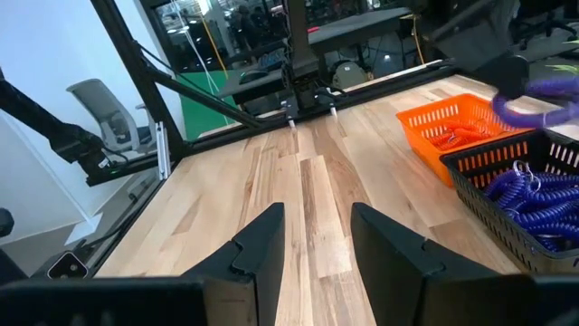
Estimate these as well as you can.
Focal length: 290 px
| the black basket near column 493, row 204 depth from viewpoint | 25 cm |
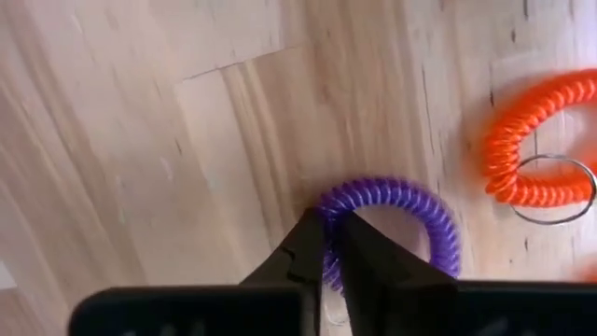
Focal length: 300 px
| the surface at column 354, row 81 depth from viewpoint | 10 cm |
